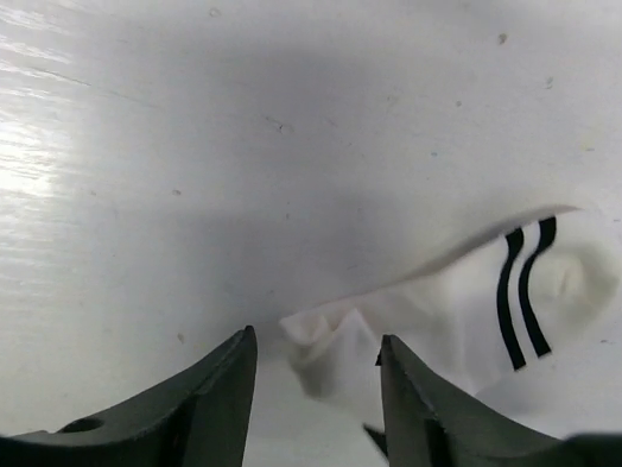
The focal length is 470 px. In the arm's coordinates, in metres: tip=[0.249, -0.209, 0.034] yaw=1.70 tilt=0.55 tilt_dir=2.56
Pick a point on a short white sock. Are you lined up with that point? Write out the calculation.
Short white sock: at (478, 317)
Spot straight below the gripper: (296, 309)
Gap right in the image ≈ 0.080 m
Gap up in the image ≈ -0.018 m
Image right, in the arm's axes = (cos(yaw), sin(yaw)) = (cos(1.70), sin(1.70)) = (-0.129, 0.992)
Image up, in the arm's axes = (-sin(yaw), cos(yaw)) = (-0.992, -0.129)
Move = gap right × image right + gap up × image up = 0.080 × (-0.129, 0.992) + (-0.018) × (-0.992, -0.129) = (0.008, 0.082) m
Target = tip + move = (0.249, -0.209) + (0.008, 0.082) = (0.257, -0.127) m
Length of the move = √(0.008² + 0.082²) = 0.082 m
Lined up (within 0.02 m)? 0.082 ≥ 0.02, so no
